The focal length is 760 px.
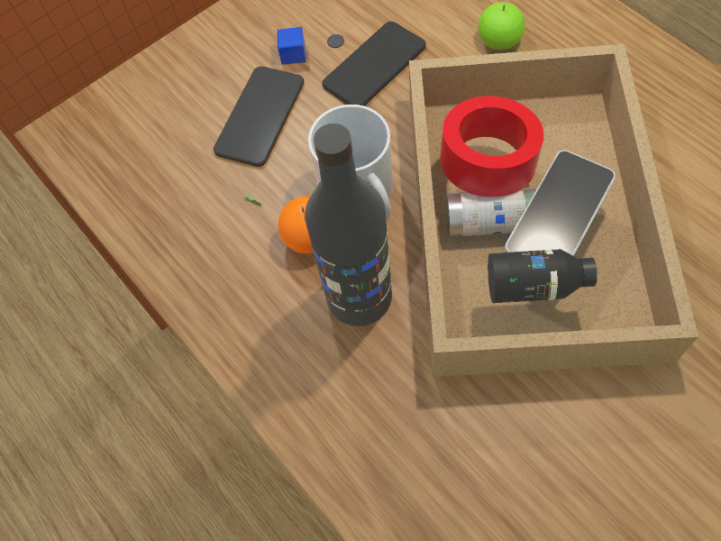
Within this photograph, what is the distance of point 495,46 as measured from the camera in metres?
1.00

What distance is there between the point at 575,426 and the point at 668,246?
0.21 m

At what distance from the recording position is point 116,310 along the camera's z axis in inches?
75.92

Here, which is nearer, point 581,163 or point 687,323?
point 687,323

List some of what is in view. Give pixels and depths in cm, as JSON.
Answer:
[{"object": "bottle", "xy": [538, 275], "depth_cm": 76.1}, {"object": "block", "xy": [291, 45], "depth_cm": 101.1}, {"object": "phone", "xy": [259, 116], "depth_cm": 99.3}]

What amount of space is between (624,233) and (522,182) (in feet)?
0.46

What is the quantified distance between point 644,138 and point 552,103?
6.12 inches

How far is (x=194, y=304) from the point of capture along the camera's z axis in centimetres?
88.7

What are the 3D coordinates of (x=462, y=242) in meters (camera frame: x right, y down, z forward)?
(0.120, -0.032, 0.895)

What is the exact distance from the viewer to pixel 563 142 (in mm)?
949

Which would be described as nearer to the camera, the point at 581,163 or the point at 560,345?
the point at 560,345

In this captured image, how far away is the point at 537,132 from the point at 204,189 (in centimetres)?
41.3

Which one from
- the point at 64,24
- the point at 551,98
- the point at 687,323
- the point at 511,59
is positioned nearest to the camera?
the point at 687,323

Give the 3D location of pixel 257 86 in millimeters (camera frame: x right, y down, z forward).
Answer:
(-138, -246, 1017)

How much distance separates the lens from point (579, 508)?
75.6 cm

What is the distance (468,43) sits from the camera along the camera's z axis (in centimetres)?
103.5

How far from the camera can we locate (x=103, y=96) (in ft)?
3.41

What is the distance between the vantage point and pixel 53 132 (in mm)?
1017
